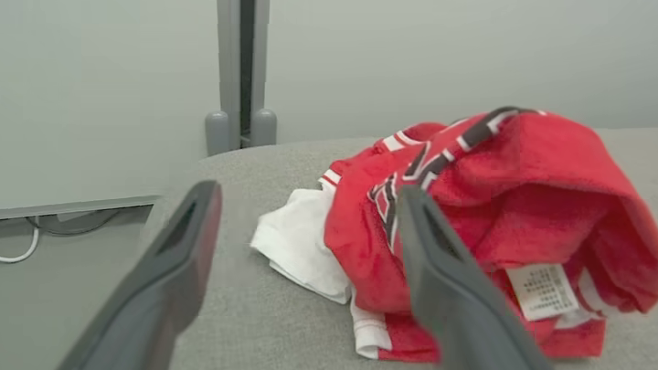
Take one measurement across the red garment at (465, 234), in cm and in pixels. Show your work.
True size ≈ 15.6 cm
Edges: (324, 239), (657, 228)
Size in the image = √((657 - 324)² + (239 - 228)²) = 333 px
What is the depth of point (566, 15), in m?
0.740
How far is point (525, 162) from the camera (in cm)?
17.4
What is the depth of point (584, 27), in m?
0.762
